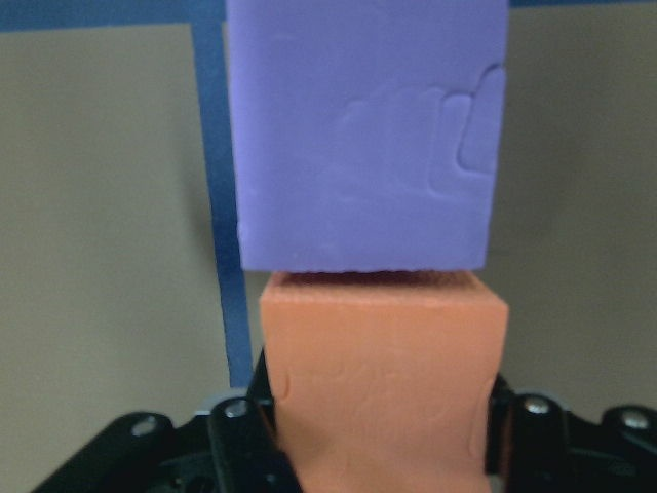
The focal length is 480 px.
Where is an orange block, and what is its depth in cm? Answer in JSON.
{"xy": [379, 359], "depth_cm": 11.3}
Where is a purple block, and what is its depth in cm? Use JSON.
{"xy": [363, 133], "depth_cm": 10.2}
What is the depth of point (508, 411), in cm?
10.6
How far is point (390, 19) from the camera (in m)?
0.096
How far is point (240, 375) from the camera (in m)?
0.187
